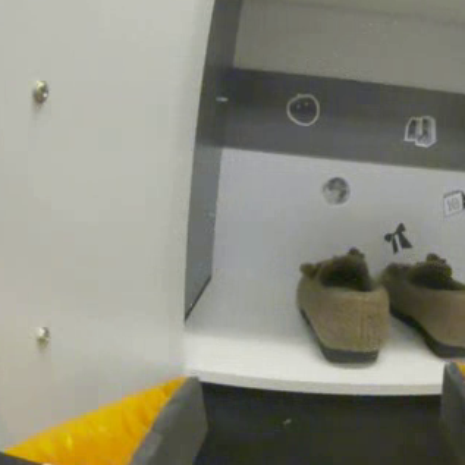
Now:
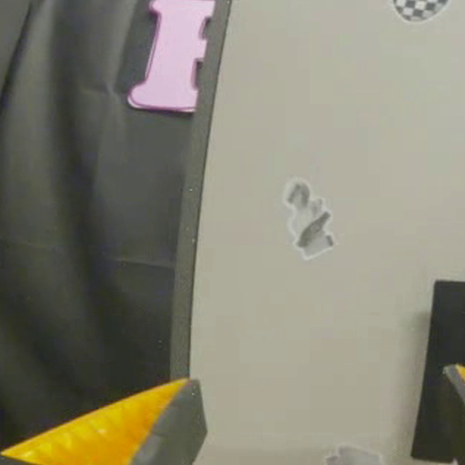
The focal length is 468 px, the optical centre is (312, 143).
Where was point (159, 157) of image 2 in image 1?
hidden
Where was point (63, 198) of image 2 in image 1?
hidden
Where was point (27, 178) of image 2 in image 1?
out of view
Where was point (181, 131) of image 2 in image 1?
hidden
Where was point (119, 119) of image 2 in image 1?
out of view
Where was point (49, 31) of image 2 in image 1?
out of view
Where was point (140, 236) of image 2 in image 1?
hidden
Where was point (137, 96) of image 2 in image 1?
out of view
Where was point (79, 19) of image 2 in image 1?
out of view
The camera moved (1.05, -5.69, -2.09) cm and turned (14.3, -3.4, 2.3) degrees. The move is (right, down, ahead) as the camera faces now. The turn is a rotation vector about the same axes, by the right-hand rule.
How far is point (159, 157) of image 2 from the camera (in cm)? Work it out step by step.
Match in image 1: hidden, so can't triangulate
Depth: about 122.0 cm
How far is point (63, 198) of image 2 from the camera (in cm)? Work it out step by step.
Match in image 1: hidden, so can't triangulate
Depth: about 113.8 cm
